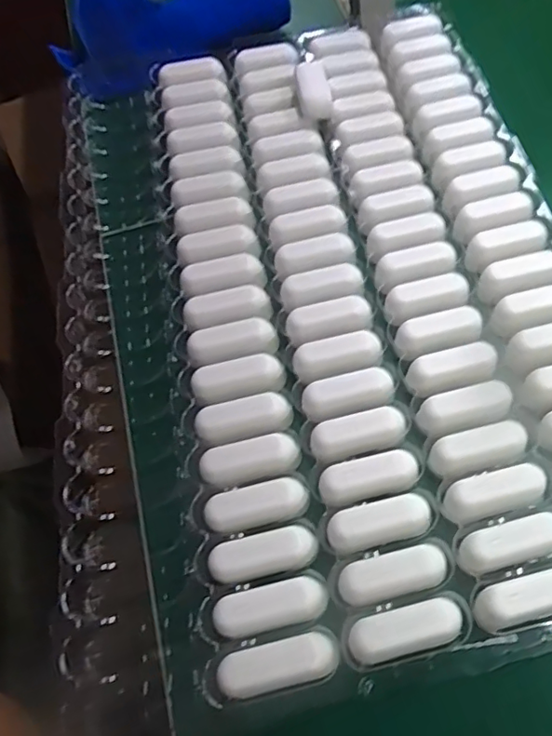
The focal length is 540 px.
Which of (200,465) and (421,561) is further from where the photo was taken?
(200,465)

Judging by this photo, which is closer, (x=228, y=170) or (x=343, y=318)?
(x=343, y=318)

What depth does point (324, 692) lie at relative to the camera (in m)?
0.307

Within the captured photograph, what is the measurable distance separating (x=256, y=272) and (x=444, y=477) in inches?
8.35

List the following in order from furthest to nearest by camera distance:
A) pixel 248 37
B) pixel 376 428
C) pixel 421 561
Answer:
pixel 248 37, pixel 376 428, pixel 421 561

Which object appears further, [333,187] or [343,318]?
[333,187]

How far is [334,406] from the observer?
0.358 m

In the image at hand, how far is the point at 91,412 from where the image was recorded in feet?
1.357

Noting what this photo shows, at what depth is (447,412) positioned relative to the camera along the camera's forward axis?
1.118 ft

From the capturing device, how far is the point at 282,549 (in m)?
0.321

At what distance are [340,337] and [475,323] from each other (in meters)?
0.098

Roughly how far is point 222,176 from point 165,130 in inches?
3.45

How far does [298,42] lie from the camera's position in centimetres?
53.5

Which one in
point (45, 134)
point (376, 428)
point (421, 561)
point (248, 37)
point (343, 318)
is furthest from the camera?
point (45, 134)

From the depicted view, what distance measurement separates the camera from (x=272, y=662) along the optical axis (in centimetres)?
29.1

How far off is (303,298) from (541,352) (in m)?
0.175

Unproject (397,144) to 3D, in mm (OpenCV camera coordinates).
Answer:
(108, -192, 457)

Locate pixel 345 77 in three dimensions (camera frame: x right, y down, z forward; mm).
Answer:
(70, -270, 505)

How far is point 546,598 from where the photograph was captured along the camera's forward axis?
27.1 centimetres

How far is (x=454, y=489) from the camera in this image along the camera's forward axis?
12.43 inches

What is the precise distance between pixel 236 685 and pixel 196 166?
395mm

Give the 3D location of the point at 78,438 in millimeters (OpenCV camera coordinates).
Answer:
(-129, 50, 399)

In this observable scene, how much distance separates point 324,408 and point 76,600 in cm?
18.3
